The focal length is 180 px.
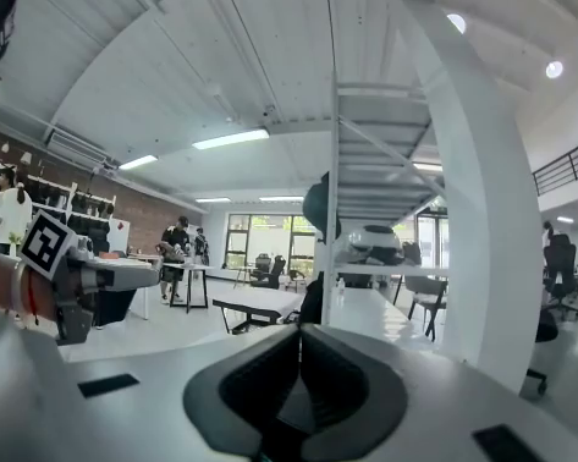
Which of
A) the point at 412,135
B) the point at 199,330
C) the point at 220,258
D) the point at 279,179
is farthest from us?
the point at 220,258

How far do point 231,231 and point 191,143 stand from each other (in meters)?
2.999

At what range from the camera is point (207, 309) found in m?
2.977

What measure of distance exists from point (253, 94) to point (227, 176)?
2.740 metres

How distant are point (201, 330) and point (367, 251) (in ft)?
7.684

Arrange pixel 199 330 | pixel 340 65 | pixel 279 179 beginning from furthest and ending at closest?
pixel 279 179 → pixel 199 330 → pixel 340 65

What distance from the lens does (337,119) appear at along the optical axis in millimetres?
732

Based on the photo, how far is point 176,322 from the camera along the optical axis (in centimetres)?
225.4

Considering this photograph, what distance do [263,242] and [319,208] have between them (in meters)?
4.549

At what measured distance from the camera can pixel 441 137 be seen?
0.530 m

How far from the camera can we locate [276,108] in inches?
86.23

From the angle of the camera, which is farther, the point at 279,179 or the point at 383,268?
the point at 279,179

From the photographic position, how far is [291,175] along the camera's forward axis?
13.722 ft

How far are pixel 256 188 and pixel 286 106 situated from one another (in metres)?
2.669

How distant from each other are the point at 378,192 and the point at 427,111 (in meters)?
0.558

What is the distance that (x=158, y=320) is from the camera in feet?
7.107

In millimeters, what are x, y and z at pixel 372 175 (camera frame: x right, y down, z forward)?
(377, -257, 768)

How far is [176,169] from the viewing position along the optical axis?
4.095m

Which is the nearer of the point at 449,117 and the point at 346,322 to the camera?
the point at 449,117

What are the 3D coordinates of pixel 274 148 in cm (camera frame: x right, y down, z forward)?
(-27.8, -148.6, 315.0)

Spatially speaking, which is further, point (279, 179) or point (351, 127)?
point (279, 179)

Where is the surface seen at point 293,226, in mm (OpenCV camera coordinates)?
(139, -123, 5262)

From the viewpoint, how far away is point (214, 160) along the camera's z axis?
12.091ft
